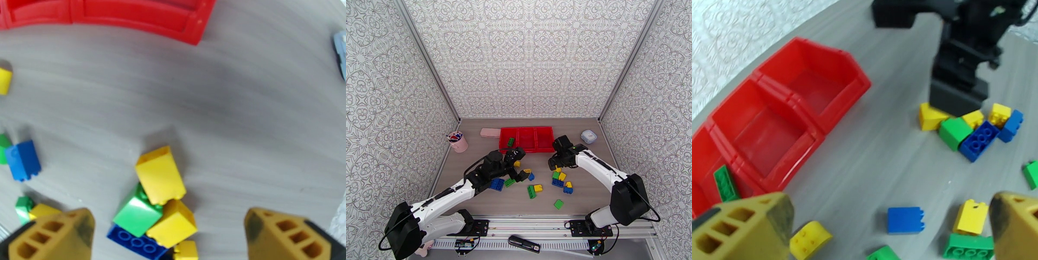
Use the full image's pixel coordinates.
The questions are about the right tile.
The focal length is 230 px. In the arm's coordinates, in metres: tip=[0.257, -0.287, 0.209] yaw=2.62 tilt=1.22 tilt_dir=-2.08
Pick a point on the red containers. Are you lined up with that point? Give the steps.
Red containers: at (808, 127)
Spot straight below the gripper: (893, 247)
Offset right in the image ≈ -0.115 m
Offset up in the image ≈ 0.153 m
Image right, in the arm's axes = (cos(yaw), sin(yaw)) = (cos(2.62), sin(2.62)) = (-0.867, 0.498)
Image up, in the arm's axes = (-sin(yaw), cos(yaw)) = (-0.498, -0.867)
Move = offset right × image right + offset up × image up = -0.115 × (-0.867, 0.498) + 0.153 × (-0.498, -0.867) = (0.024, -0.190) m
Goal = tip + move = (0.257, -0.287) + (0.024, -0.190) = (0.281, -0.477) m
Length of the move = √(0.024² + (-0.190)²) = 0.192 m
Lined up (within 0.02 m)? 0.192 ≥ 0.02, so no
